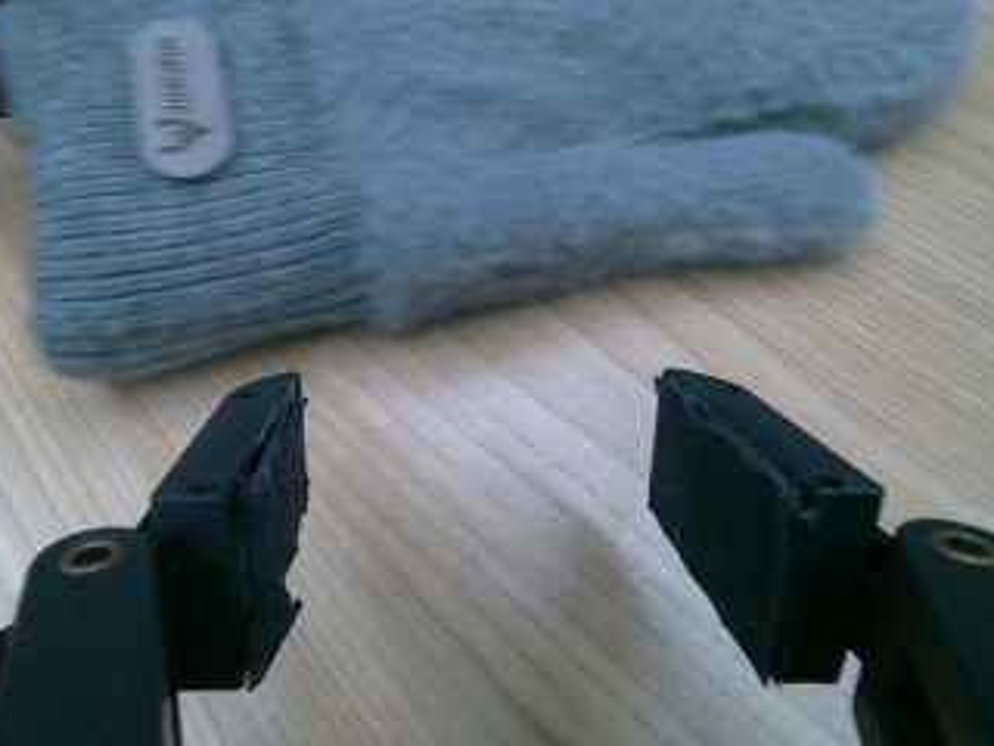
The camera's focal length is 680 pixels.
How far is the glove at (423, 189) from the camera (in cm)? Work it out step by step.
True size ≈ 16.8 cm
Edge pixels: (32, 189), (868, 189)
Size in pixels = 868 − 32 = 836 px
Distance = focal length × true size / size in pixels = 680 × 16.8 / 836 = 13.7 cm
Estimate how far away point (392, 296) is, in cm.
13.2
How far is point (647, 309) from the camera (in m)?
0.144
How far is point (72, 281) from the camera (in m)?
0.117
